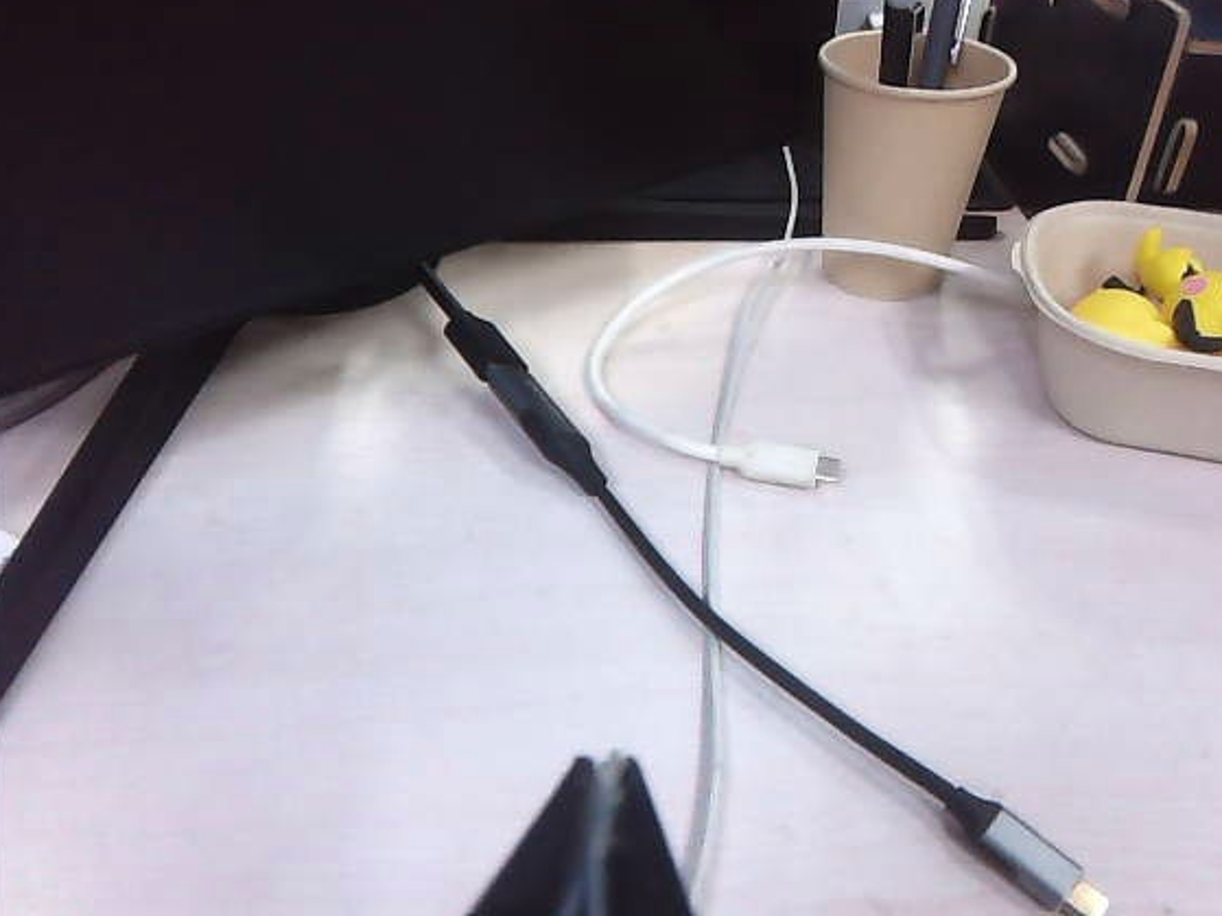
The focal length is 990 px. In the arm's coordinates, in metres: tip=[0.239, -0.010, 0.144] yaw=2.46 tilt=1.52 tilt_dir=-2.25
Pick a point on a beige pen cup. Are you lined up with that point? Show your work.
Beige pen cup: at (910, 130)
Spot straight below the gripper: below the image
Offset right in the image ≈ 0.081 m
Offset up in the image ≈ 0.299 m
Image right, in the arm's axes = (cos(yaw), sin(yaw)) = (cos(2.46), sin(2.46)) = (-0.777, 0.630)
Image up, in the arm's axes = (-sin(yaw), cos(yaw)) = (-0.630, -0.777)
Move = offset right × image right + offset up × image up = 0.081 × (-0.777, 0.630) + 0.299 × (-0.630, -0.777) = (-0.251, -0.181) m
New position = tip + move = (0.239, -0.010) + (-0.251, -0.181) = (-0.012, -0.191) m
Length of the move = √((-0.251)² + (-0.181)²) = 0.309 m
Lined up (within 0.02 m)? 0.309 ≥ 0.02, so no
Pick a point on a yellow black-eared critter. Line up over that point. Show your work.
Yellow black-eared critter: at (1199, 300)
Spot straight below the gripper: below the image
Offset right in the image ≈ 0.174 m
Offset up in the image ≈ 0.241 m
Image right, in the arm's axes = (cos(yaw), sin(yaw)) = (cos(2.46), sin(2.46)) = (-0.777, 0.630)
Image up, in the arm's axes = (-sin(yaw), cos(yaw)) = (-0.630, -0.777)
Move = offset right × image right + offset up × image up = 0.174 × (-0.777, 0.630) + 0.241 × (-0.630, -0.777) = (-0.287, -0.078) m
New position = tip + move = (0.239, -0.010) + (-0.287, -0.078) = (-0.048, -0.088) m
Length of the move = √((-0.287)² + (-0.078)²) = 0.297 m
Lined up before the move (within 0.02 m)? 0.297 ≥ 0.02, so no
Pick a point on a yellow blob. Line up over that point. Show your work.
Yellow blob: at (1124, 318)
Spot straight below the gripper: below the image
Offset right in the image ≈ 0.150 m
Offset up in the image ≈ 0.239 m
Image right, in the arm's axes = (cos(yaw), sin(yaw)) = (cos(2.46), sin(2.46)) = (-0.777, 0.630)
Image up, in the arm's axes = (-sin(yaw), cos(yaw)) = (-0.630, -0.777)
Move = offset right × image right + offset up × image up = 0.150 × (-0.777, 0.630) + 0.239 × (-0.630, -0.777) = (-0.267, -0.091) m
New position = tip + move = (0.239, -0.010) + (-0.267, -0.091) = (-0.028, -0.101) m
Length of the move = √((-0.267)² + (-0.091)²) = 0.282 m
Lined up before the move (within 0.02 m)? 0.282 ≥ 0.02, so no
